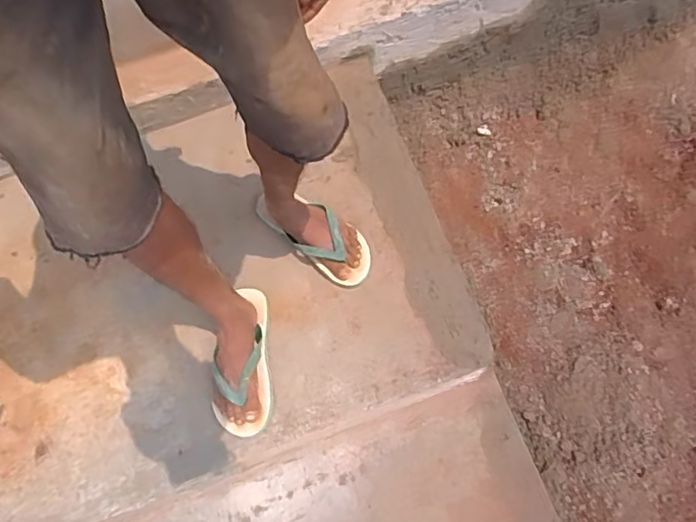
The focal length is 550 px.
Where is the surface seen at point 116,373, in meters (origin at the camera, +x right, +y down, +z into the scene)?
(-0.444, 0.219, 1.085)

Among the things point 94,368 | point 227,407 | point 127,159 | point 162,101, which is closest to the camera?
point 127,159

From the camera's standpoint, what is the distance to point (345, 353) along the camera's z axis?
1052 mm

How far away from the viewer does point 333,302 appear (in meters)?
1.099

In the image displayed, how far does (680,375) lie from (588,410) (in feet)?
0.828

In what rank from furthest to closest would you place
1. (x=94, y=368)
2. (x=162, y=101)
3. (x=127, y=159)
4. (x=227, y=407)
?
(x=162, y=101) → (x=94, y=368) → (x=227, y=407) → (x=127, y=159)

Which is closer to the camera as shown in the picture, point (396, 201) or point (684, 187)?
point (396, 201)

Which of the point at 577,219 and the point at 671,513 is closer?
the point at 671,513

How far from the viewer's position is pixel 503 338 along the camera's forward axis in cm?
126.6

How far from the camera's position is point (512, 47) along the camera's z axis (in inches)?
56.65

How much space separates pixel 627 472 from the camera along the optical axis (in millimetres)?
1140

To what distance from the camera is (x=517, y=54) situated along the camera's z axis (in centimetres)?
146.9

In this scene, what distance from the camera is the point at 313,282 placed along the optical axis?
1.115 meters

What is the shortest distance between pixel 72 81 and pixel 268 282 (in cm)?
61.7

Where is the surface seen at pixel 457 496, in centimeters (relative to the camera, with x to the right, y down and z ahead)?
(20.8, 44.5, 101.3)

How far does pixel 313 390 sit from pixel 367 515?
25.7cm

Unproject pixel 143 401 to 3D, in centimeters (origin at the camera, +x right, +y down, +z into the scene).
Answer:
(-38.2, 26.7, 105.5)

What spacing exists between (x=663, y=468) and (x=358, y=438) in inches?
26.37

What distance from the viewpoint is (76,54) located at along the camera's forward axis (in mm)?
546

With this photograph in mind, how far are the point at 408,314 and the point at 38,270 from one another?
2.550 ft

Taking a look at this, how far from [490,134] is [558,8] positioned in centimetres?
34.0

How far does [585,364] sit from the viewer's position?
1.210m
